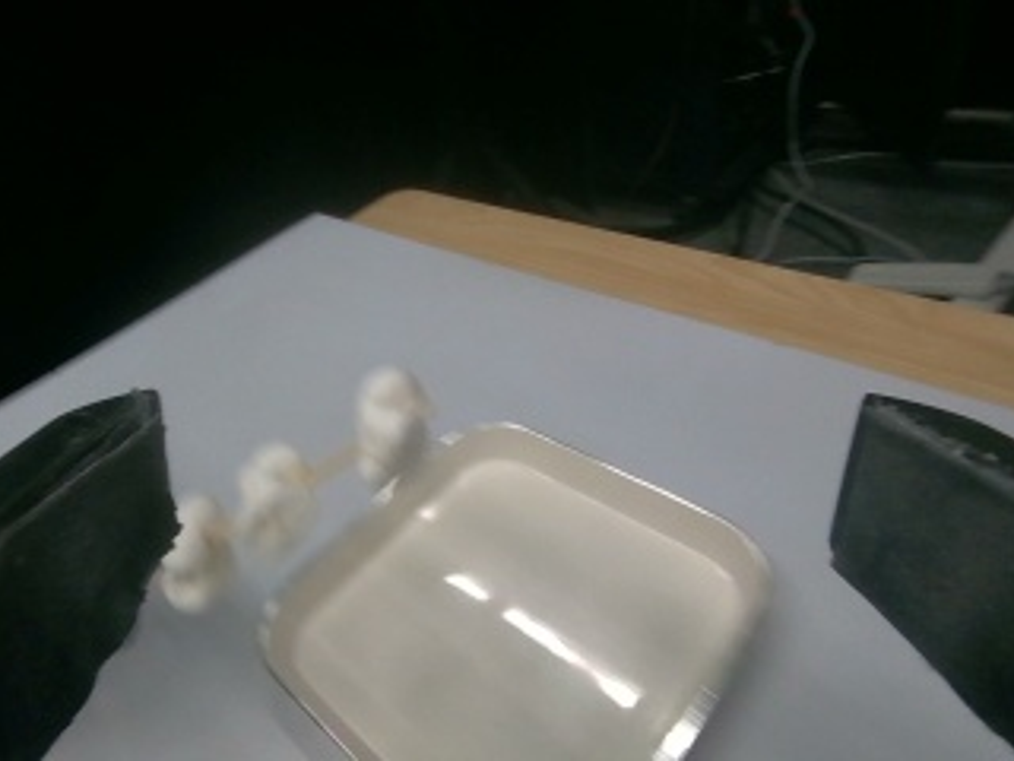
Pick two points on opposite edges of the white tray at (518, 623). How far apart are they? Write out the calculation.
Physical size ≈ 15.1 cm
Edges: (338, 544), (706, 715)
Size in the image = √((706 − 338)² + (715 − 544)²) = 406 px
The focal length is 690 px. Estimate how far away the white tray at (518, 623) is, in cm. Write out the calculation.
Distance from the camera = focal length × physical size ÷ size in the image = 690 × 15.1 ÷ 406 = 25.7 cm
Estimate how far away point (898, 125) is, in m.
1.45
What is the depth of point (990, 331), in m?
0.35
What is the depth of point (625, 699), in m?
0.23
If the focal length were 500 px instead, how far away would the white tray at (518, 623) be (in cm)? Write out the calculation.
Distance from the camera = focal length × physical size ÷ size in the image = 500 × 15.1 ÷ 406 = 18.6 cm
